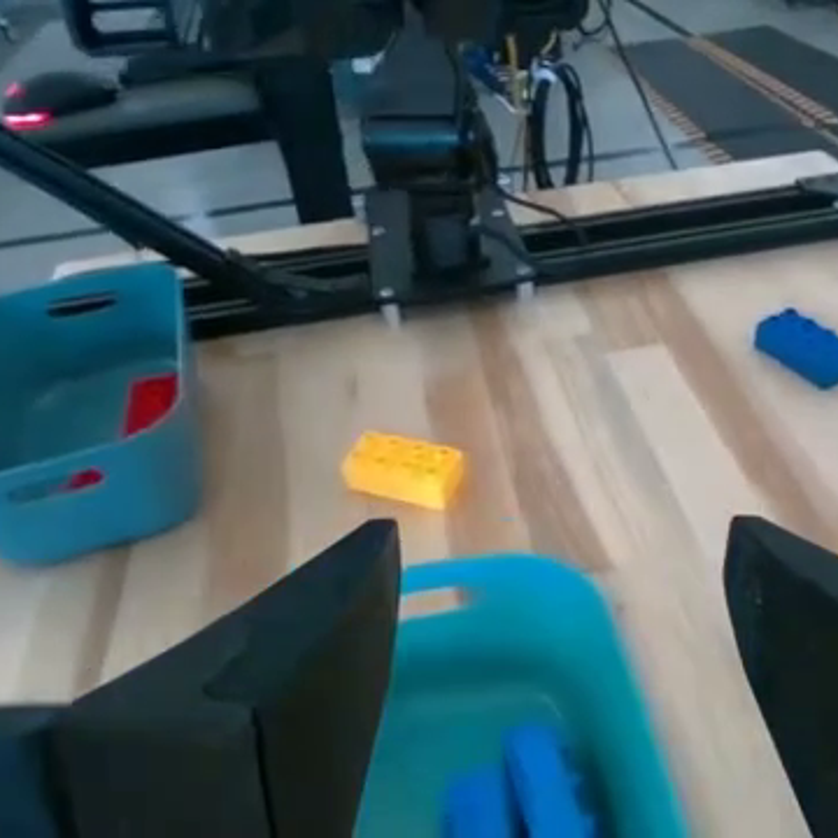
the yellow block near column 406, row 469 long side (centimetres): 6.9
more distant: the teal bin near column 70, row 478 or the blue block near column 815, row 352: blue block
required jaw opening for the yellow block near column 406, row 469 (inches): 1.5
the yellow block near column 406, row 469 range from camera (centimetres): 43.0
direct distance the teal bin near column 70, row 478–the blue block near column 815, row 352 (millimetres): 448
